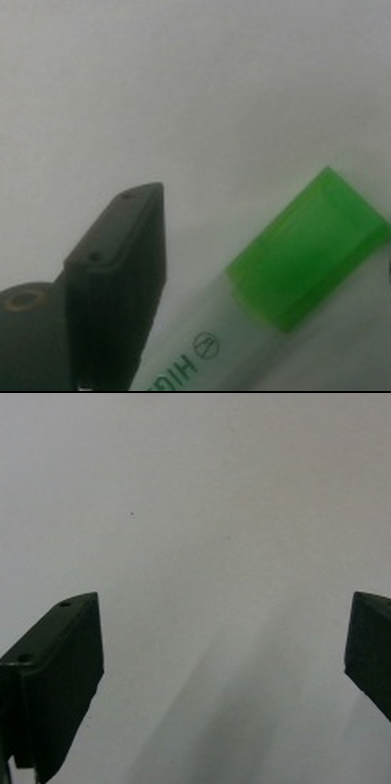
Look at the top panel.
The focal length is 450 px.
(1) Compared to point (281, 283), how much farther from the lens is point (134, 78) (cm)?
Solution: by 2.2 centimetres
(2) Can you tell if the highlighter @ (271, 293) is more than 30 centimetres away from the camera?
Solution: No
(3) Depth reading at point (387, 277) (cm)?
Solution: Roughly 12.6 centimetres from the viewpoint.
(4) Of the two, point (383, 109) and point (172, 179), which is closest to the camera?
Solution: Point (383, 109), by the look of it.
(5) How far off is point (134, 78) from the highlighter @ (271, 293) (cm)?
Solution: Approximately 8.2 centimetres.
